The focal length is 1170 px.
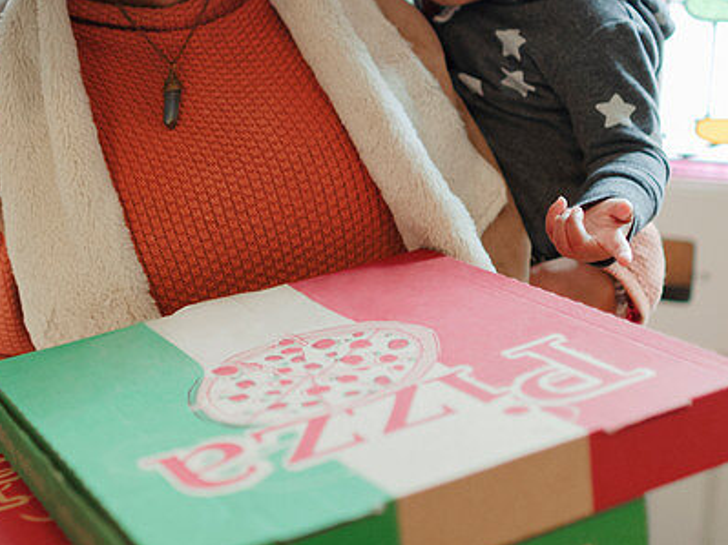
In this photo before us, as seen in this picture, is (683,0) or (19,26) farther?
(683,0)

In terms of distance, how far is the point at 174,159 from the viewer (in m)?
0.96

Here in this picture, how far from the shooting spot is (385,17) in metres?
1.05

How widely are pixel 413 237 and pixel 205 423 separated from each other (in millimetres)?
342

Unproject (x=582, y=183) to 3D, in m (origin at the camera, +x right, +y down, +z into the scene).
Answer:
(0.19, -0.08, 1.04)

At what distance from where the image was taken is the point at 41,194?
3.10 feet

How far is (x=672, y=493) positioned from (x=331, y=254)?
76cm

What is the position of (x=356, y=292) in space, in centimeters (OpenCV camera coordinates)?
(-1, 1, 84)

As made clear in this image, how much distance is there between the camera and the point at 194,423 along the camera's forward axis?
2.21 feet

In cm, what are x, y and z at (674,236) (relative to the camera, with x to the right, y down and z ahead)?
(37, -5, 142)

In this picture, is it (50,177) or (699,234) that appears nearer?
(50,177)

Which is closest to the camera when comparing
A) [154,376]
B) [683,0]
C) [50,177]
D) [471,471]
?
[471,471]

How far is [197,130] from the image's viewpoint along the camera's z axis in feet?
3.18

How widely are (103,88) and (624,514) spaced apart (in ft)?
1.82

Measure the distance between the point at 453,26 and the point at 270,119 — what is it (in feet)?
0.72

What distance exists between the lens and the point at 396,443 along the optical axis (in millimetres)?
635

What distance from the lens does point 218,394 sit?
0.70m

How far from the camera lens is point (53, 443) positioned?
26.3 inches

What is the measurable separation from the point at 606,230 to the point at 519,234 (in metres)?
0.18

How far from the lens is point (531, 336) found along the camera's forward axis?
2.46 ft

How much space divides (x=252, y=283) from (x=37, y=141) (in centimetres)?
21

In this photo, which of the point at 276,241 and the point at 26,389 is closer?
the point at 26,389

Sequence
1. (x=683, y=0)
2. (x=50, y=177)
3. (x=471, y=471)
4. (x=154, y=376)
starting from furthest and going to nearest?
(x=683, y=0)
(x=50, y=177)
(x=154, y=376)
(x=471, y=471)
